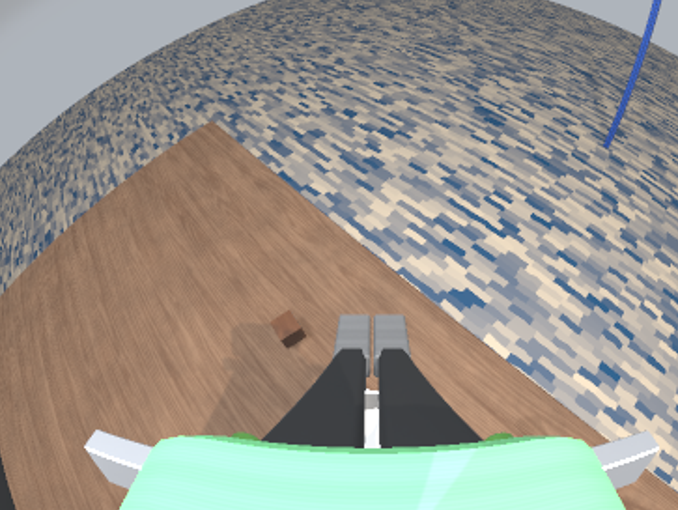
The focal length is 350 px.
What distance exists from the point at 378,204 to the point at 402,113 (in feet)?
2.189

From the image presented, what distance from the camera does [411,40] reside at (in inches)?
90.63

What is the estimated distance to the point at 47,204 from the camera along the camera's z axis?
191.8 centimetres

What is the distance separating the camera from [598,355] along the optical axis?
2.921ft

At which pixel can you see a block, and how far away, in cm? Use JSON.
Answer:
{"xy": [288, 329], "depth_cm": 41.2}

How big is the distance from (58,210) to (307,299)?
2.328 meters

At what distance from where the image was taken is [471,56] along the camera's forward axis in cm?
204.9

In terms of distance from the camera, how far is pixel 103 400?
41.8cm

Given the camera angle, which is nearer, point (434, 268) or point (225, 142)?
point (225, 142)

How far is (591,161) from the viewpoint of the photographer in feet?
4.442

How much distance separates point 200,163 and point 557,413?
0.745 m

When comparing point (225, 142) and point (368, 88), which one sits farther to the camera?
point (368, 88)

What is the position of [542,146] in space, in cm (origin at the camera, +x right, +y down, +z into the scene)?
(98.3, -52.7, 145.2)

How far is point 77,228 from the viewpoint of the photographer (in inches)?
25.47

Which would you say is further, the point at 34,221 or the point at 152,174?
the point at 34,221

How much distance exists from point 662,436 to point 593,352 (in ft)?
1.343

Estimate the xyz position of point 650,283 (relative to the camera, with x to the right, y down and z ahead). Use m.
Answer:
(1.186, 0.126, 0.968)

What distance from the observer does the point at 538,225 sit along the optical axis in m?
1.211
